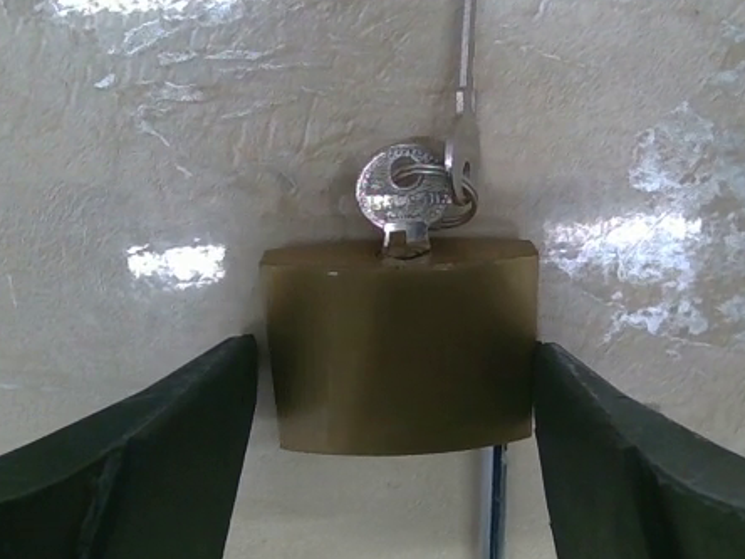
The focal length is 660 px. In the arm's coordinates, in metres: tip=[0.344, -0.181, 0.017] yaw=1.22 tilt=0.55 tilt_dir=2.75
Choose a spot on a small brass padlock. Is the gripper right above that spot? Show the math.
Small brass padlock: at (405, 336)
Where the gripper would land: (392, 356)
Offset right in the picture ≈ 0.003 m
Offset up in the picture ≈ 0.011 m
Picture right, in the arm's axes = (cos(yaw), sin(yaw)) = (cos(1.22), sin(1.22)) = (0.344, 0.939)
Picture up, in the arm's axes = (-sin(yaw), cos(yaw)) = (-0.939, 0.344)
Move = offset right × picture right + offset up × picture up = 0.003 × (0.344, 0.939) + 0.011 × (-0.939, 0.344) = (-0.009, 0.007) m
Target = tip + move = (0.344, -0.181) + (-0.009, 0.007) = (0.335, -0.174) m
Length of the move = √((-0.009)² + 0.007²) = 0.011 m
Lined up (within 0.02 m)? 0.011 < 0.02, so yes
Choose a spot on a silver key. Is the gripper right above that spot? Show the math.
Silver key: at (401, 205)
Where the gripper would land: (392, 356)
Offset right in the picture ≈ 0.003 m
Offset up in the picture ≈ 0.036 m
Picture right, in the arm's axes = (cos(yaw), sin(yaw)) = (cos(1.22), sin(1.22)) = (0.344, 0.939)
Picture up, in the arm's axes = (-sin(yaw), cos(yaw)) = (-0.939, 0.344)
Move = offset right × picture right + offset up × picture up = 0.003 × (0.344, 0.939) + 0.036 × (-0.939, 0.344) = (-0.033, 0.015) m
Target = tip + move = (0.344, -0.181) + (-0.033, 0.015) = (0.311, -0.166) m
Length of the move = √((-0.033)² + 0.015²) = 0.036 m
Lined up (within 0.02 m)? 0.036 ≥ 0.02, so no
